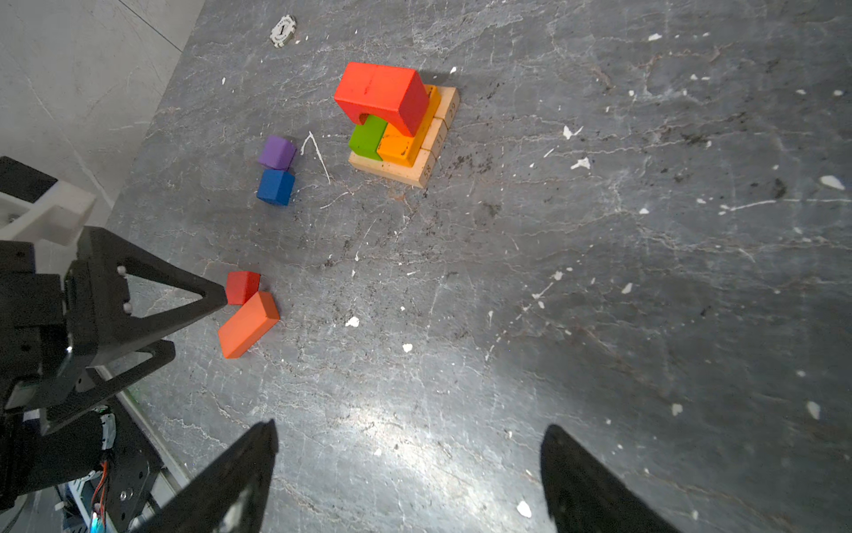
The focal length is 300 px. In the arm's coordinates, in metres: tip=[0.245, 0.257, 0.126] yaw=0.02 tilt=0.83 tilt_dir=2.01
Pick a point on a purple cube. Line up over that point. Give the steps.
Purple cube: pixel (279, 150)
Where the gripper would land: (475, 393)
Offset right in the picture ≈ -0.181 m
Offset up in the picture ≈ 0.211 m
Picture right, in the arm's axes = (cos(yaw), sin(yaw)) = (cos(0.02), sin(0.02)) = (1.000, 0.020)
Picture up, in the arm's axes = (-sin(yaw), cos(yaw)) = (-0.020, 1.000)
Move = offset right × picture right + offset up × picture up = -0.181 × (1.000, 0.020) + 0.211 × (-0.020, 1.000) = (-0.185, 0.207) m
Goal = tip + move = (0.245, 0.257) + (-0.185, 0.207) = (0.060, 0.464) m
Length of the move = √((-0.185)² + 0.207²) = 0.278 m
Lined up before moving (within 0.02 m)? 0.278 ≥ 0.02, so no
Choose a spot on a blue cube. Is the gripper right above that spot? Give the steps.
Blue cube: pixel (276, 182)
Where the gripper would land: (475, 393)
Offset right in the picture ≈ -0.180 m
Offset up in the picture ≈ 0.178 m
Picture right, in the arm's axes = (cos(yaw), sin(yaw)) = (cos(0.02), sin(0.02)) = (1.000, 0.020)
Picture up, in the arm's axes = (-sin(yaw), cos(yaw)) = (-0.020, 1.000)
Move = offset right × picture right + offset up × picture up = -0.180 × (1.000, 0.020) + 0.178 × (-0.020, 1.000) = (-0.184, 0.174) m
Goal = tip + move = (0.245, 0.257) + (-0.184, 0.174) = (0.061, 0.431) m
Length of the move = √((-0.184)² + 0.174²) = 0.253 m
Lined up (within 0.02 m)? 0.253 ≥ 0.02, so no
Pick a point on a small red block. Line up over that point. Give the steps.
Small red block: pixel (244, 282)
Where the gripper would land: (475, 393)
Offset right in the picture ≈ -0.211 m
Offset up in the picture ≈ 0.086 m
Picture right, in the arm's axes = (cos(yaw), sin(yaw)) = (cos(0.02), sin(0.02)) = (1.000, 0.020)
Picture up, in the arm's axes = (-sin(yaw), cos(yaw)) = (-0.020, 1.000)
Move = offset right × picture right + offset up × picture up = -0.211 × (1.000, 0.020) + 0.086 × (-0.020, 1.000) = (-0.213, 0.082) m
Goal = tip + move = (0.245, 0.257) + (-0.213, 0.082) = (0.032, 0.339) m
Length of the move = √((-0.213)² + 0.082²) = 0.228 m
Lined up before moving (within 0.02 m)? 0.228 ≥ 0.02, so no
